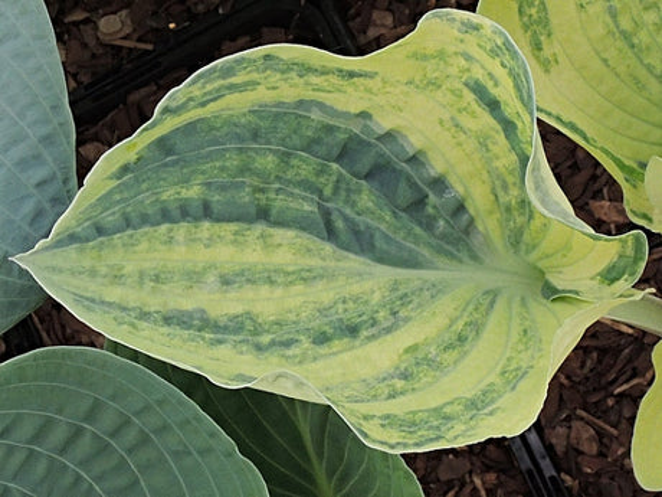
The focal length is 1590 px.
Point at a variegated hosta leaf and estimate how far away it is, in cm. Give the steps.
Pixel: (347, 236)
Edges: (71, 211), (641, 262)
Size in pixels = sqrt((641 - 71)^2 + (262 - 211)^2) = 572 px
True size: about 22.0 cm
Depth = focal length * true size / size in pixels = 1590 * 22.0 / 572 = 61.2 cm
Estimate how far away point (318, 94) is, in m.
0.603
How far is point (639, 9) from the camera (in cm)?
66.4
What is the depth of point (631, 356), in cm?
88.2
